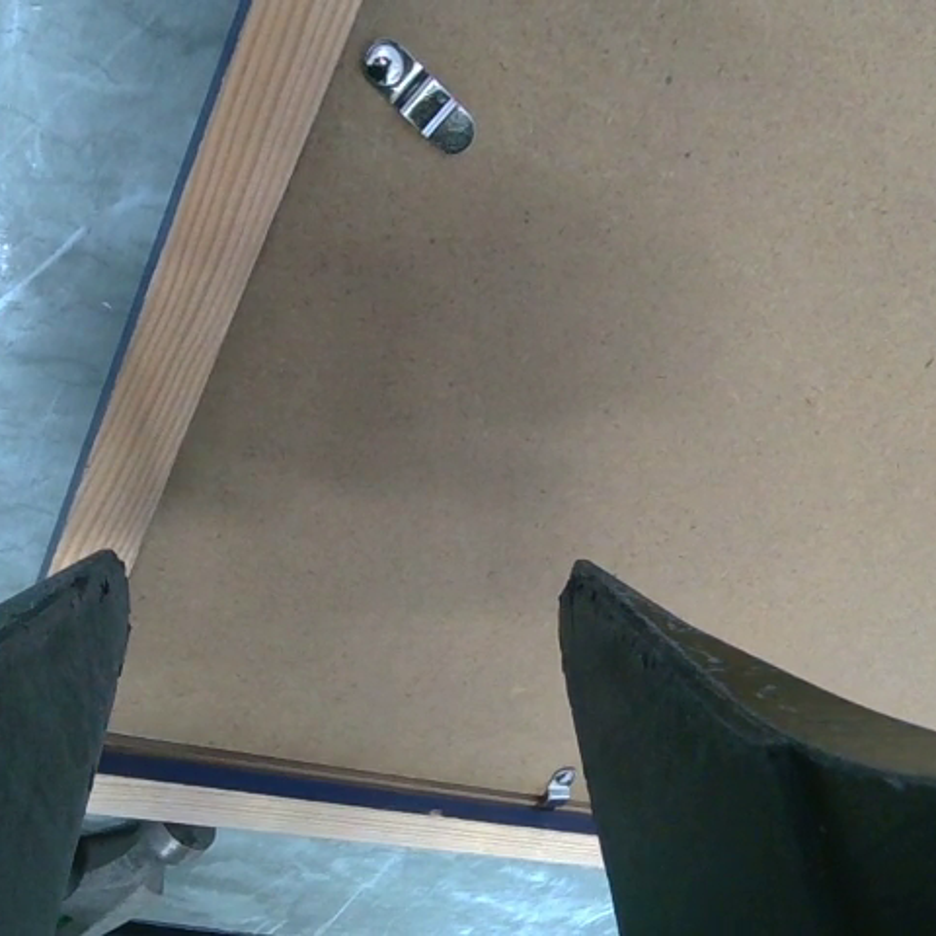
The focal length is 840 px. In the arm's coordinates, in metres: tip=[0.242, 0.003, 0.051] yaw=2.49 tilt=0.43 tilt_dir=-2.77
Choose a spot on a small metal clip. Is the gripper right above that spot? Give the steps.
Small metal clip: pixel (400, 78)
Spot straight below the gripper: (304, 450)
Offset right in the picture ≈ 0.018 m
Offset up in the picture ≈ 0.075 m
Picture right, in the arm's axes = (cos(yaw), sin(yaw)) = (cos(2.49), sin(2.49)) = (-0.795, 0.606)
Picture up, in the arm's axes = (-sin(yaw), cos(yaw)) = (-0.606, -0.795)
Move = offset right × picture right + offset up × picture up = 0.018 × (-0.795, 0.606) + 0.075 × (-0.606, -0.795) = (-0.060, -0.049) m
Goal = tip + move = (0.242, 0.003) + (-0.060, -0.049) = (0.182, -0.046) m
Distance to move = √((-0.060)² + (-0.049)²) = 0.077 m
Lined up (within 0.02 m)? 0.077 ≥ 0.02, so no
